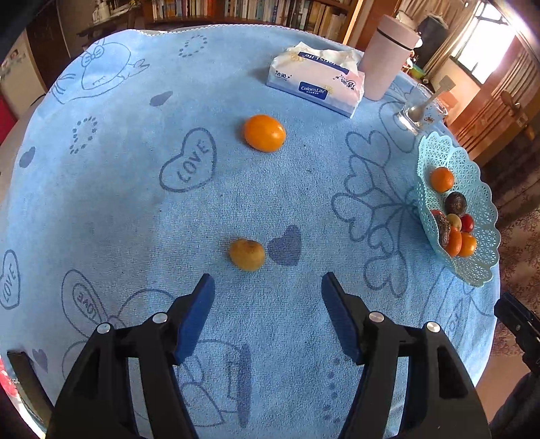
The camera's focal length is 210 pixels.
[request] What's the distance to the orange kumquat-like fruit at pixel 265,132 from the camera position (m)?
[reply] 0.188 m or so.
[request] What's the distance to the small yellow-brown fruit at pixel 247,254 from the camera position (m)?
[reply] 0.155 m or so.
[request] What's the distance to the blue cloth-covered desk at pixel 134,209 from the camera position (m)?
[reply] 0.171 m or so.
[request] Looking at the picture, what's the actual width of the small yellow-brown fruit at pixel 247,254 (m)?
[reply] Just about 0.030 m.
